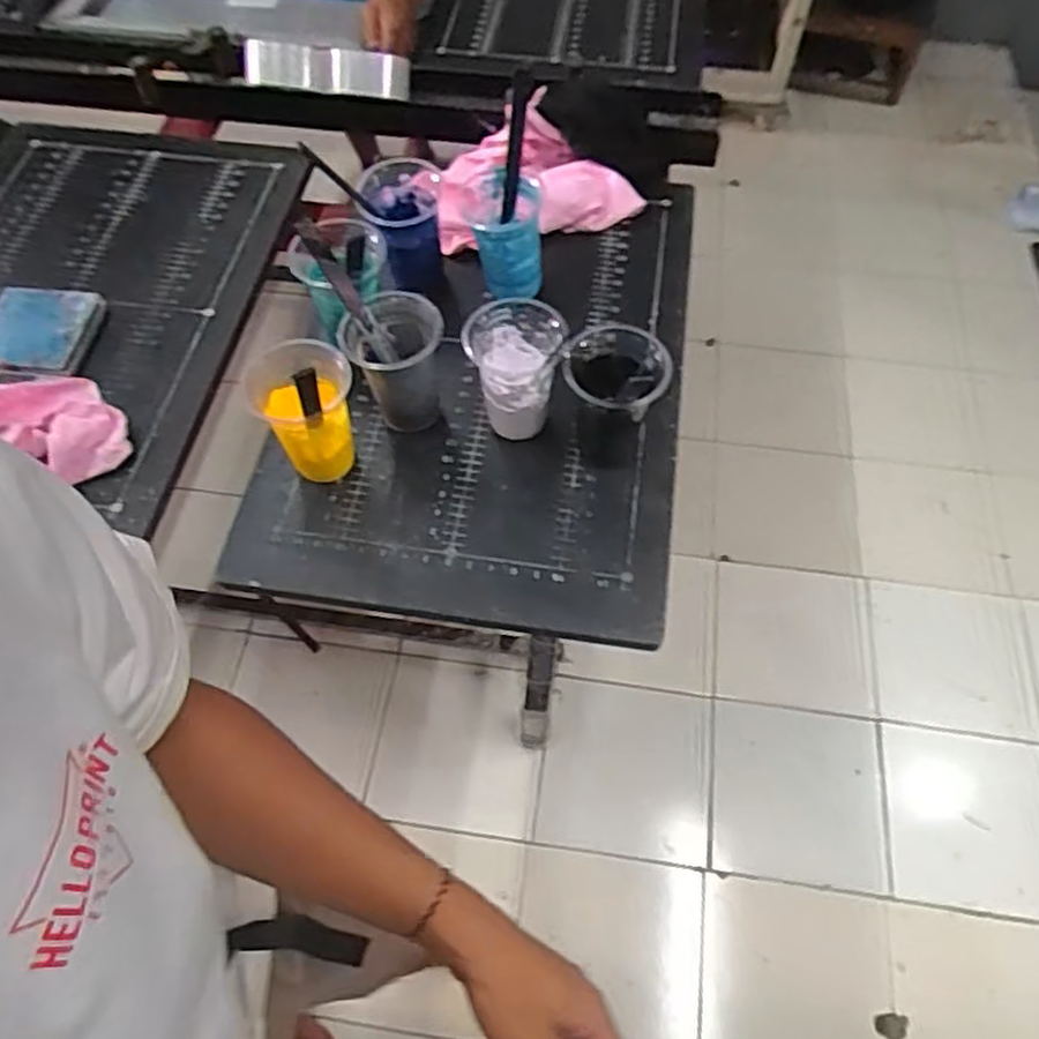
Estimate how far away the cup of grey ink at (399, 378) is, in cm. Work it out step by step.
Endpoints: (398, 290), (398, 432)
Real size ≈ 13.6 cm
Apparent size = 432 − 290 = 142 px
Focal length ≈ 790 px
Distance = focal length × real size ÷ apparent size = 790 × 13.6 ÷ 142 = 75.7 cm
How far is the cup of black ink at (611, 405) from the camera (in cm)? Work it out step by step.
Endpoints: (617, 322), (617, 467)
Real size ≈ 13.2 cm
Apparent size = 467 − 322 = 145 px
Distance = focal length × real size ÷ apparent size = 790 × 13.2 ÷ 145 = 71.9 cm
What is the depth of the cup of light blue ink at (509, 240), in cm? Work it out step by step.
Endpoints: (502, 168), (506, 299)
Real size ≈ 14.0 cm
Apparent size = √((506 − 502)² + (299 − 168)²) = 131 px
Distance = focal length × real size ÷ apparent size = 790 × 14.0 ÷ 131 = 84.4 cm
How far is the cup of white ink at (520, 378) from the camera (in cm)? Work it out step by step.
Endpoints: (514, 298), (514, 441)
Real size ≈ 13.6 cm
Apparent size = 441 − 298 = 143 px
Distance = focal length × real size ÷ apparent size = 790 × 13.6 ÷ 143 = 75.1 cm
